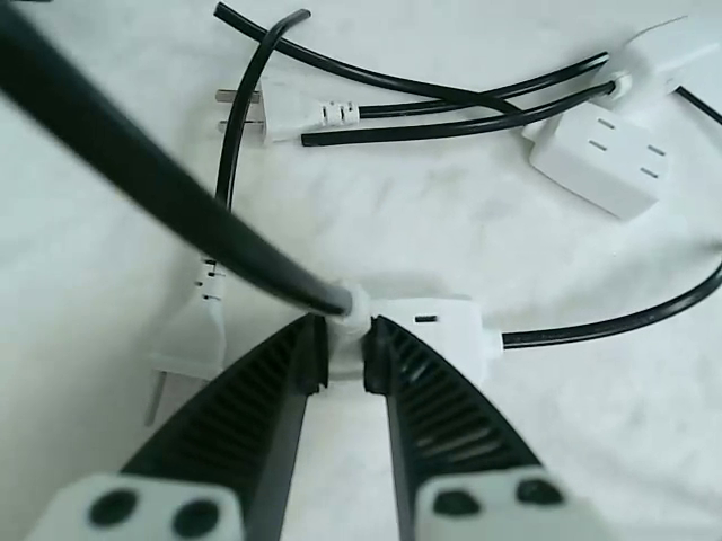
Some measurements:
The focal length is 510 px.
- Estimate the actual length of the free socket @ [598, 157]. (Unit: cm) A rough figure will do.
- About 5 centimetres.
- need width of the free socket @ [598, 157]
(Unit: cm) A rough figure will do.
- About 3 centimetres.
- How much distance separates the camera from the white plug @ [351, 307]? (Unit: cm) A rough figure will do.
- About 12 centimetres.
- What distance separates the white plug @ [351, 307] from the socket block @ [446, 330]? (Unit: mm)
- About 49 millimetres.
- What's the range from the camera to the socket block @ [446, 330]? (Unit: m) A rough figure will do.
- About 0.16 metres.
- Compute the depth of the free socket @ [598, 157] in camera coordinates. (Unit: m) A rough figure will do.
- About 0.19 metres.
